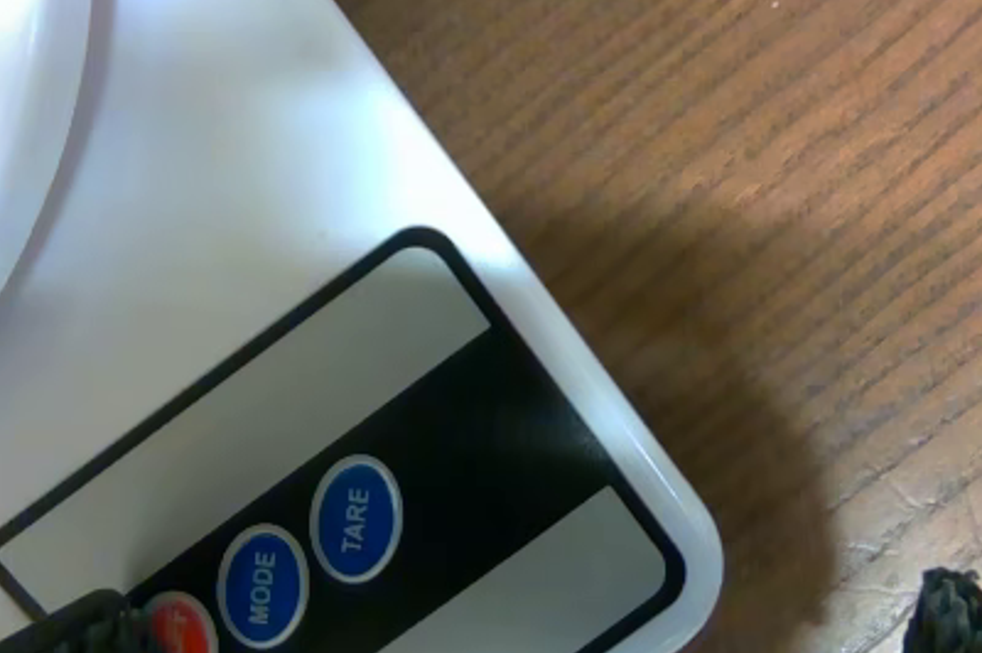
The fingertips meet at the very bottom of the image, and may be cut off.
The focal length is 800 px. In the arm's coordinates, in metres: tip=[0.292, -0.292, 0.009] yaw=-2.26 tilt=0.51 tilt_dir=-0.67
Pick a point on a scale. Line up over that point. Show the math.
Scale: at (276, 421)
Spot straight below the gripper: (523, 634)
Offset right in the image ≈ -0.029 m
Offset up in the image ≈ 0.026 m
Image right, in the arm's axes = (cos(yaw), sin(yaw)) = (cos(-2.26), sin(-2.26)) = (-0.636, -0.772)
Image up, in the arm's axes = (-sin(yaw), cos(yaw)) = (0.772, -0.636)
Move = offset right · image right + offset up · image up = -0.029 · (-0.636, -0.772) + 0.026 · (0.772, -0.636) = (0.039, 0.006) m
Goal = tip + move = (0.292, -0.292) + (0.039, 0.006) = (0.331, -0.286) m
Distance to move = √(0.039² + 0.006²) = 0.039 m
Already lined up (within 0.02 m)? 0.039 ≥ 0.02, so no
